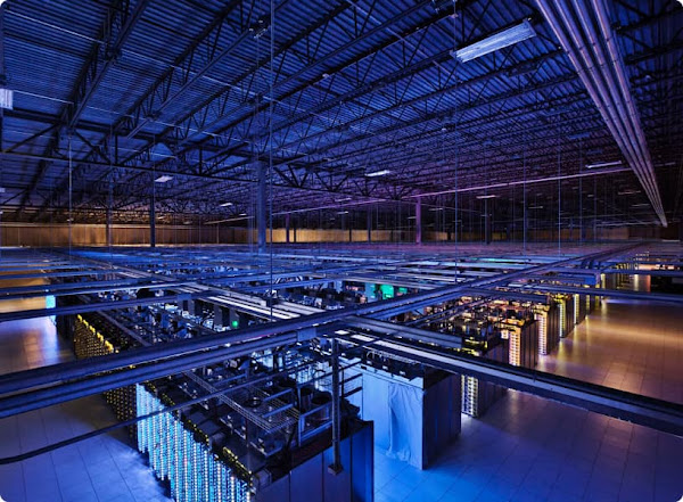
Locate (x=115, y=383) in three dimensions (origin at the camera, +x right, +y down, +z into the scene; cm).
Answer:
(-81, 47, 124)

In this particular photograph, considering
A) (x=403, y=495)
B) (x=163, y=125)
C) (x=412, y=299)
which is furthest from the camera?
(x=163, y=125)

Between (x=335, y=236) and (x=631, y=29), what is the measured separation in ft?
98.0

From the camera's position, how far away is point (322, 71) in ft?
23.3

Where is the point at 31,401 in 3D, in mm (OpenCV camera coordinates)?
(-978, 474, 1091)

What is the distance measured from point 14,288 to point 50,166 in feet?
49.8

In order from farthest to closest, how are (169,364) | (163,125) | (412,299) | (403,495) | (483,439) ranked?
(163,125) → (483,439) → (403,495) → (412,299) → (169,364)

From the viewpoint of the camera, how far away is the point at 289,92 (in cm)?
803

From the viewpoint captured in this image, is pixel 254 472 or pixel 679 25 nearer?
pixel 254 472

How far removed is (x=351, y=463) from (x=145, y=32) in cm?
724

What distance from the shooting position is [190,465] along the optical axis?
4.27 metres

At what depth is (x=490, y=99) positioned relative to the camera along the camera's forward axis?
7992mm

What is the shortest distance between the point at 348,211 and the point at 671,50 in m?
21.1

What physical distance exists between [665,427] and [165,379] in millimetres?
5755

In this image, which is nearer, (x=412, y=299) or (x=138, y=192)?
(x=412, y=299)

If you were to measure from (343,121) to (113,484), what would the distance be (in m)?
9.62

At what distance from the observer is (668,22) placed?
18.0ft

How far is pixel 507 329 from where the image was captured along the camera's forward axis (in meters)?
9.66

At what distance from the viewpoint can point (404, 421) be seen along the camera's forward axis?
6477 mm

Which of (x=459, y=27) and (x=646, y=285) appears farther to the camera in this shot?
(x=646, y=285)

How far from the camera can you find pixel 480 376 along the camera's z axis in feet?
5.44

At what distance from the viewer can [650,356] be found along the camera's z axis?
10.8m

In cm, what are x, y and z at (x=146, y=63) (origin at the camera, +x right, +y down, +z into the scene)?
(-374, -360, 662)
